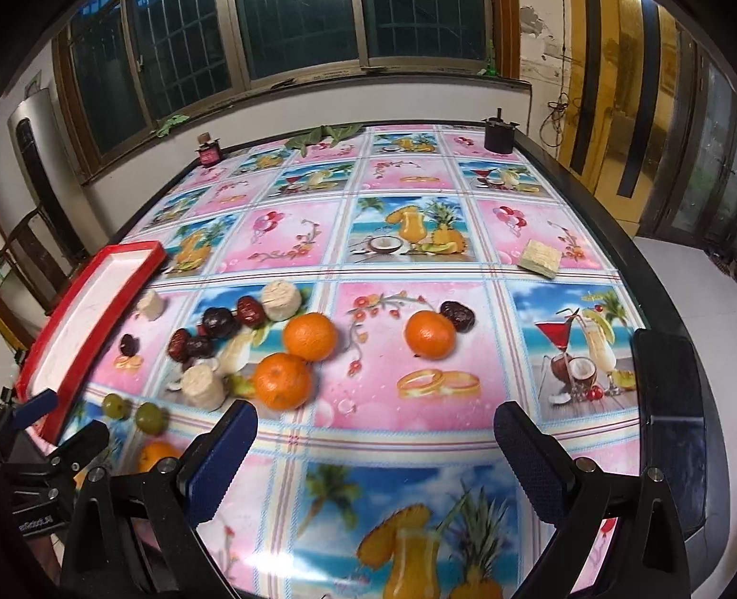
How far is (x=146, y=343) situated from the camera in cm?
23.1

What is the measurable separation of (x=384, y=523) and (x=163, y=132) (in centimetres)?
182.1

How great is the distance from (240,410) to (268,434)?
86mm

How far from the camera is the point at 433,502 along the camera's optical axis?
0.420 ft

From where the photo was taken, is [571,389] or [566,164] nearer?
[571,389]

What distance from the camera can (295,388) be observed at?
163 mm

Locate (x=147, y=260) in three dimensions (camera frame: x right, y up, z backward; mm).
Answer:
(-276, 54, -288)

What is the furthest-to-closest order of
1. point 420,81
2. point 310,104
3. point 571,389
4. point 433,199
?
point 310,104 > point 420,81 > point 433,199 > point 571,389

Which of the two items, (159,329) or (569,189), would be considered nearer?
(159,329)

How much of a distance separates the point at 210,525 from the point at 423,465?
0.461 feet

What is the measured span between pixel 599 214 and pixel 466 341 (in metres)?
0.300

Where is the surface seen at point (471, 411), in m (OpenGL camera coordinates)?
(0.063, -0.068, -0.163)

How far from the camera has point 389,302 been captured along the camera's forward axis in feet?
0.764

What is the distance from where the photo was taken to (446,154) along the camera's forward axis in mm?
452

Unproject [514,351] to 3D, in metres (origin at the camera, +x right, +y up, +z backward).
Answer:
(0.104, -0.036, -0.188)

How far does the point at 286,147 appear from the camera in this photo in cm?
57.7

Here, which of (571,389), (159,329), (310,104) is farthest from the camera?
(310,104)

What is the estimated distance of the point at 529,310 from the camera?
8.31 inches

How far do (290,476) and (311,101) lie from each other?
144.0 centimetres

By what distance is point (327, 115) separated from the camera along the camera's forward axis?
1.174 metres

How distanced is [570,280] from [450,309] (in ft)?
0.448

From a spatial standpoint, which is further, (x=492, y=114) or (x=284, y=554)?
(x=492, y=114)

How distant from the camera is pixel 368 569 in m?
0.104
